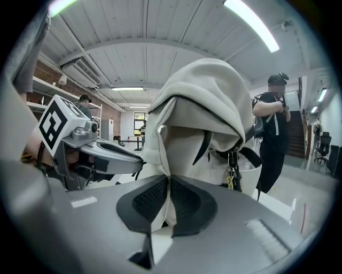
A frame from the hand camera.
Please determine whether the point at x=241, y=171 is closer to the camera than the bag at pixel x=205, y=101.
no
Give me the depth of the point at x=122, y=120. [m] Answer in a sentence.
In camera coordinates, the point at x=122, y=120 has a depth of 4.487 metres.
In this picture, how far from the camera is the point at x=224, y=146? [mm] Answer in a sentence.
In camera coordinates, the point at x=224, y=146 has a depth of 131 millimetres.
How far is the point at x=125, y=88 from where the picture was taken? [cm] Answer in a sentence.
In camera coordinates, the point at x=125, y=88 has a depth of 245.5 centimetres.
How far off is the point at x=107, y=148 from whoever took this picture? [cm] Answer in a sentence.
The distance between the lens and the point at x=107, y=148 is 14.2 centimetres.
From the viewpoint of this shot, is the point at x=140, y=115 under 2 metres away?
no
